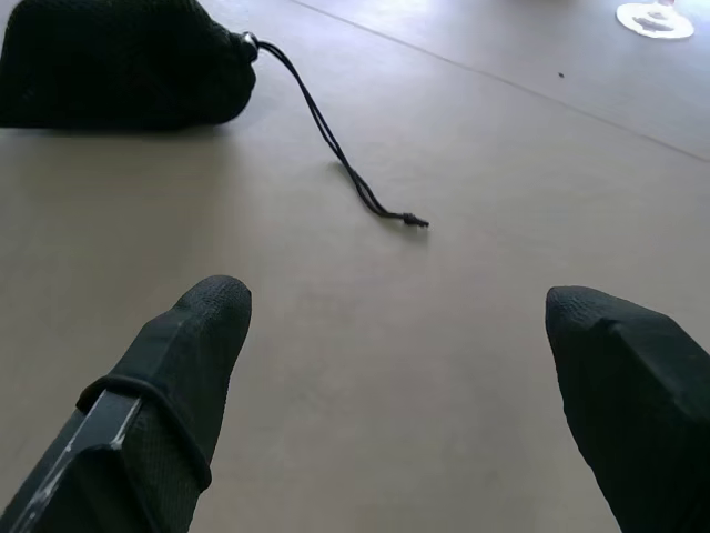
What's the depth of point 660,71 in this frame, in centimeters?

About 33.7 cm.

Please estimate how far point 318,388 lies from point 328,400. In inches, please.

The distance is about 0.2 in.

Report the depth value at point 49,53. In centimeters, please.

21.4 cm or so.

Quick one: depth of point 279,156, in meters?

Depth: 0.236 m.

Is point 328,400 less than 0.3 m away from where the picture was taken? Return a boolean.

True

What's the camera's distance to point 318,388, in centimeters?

That's 15.4 cm.

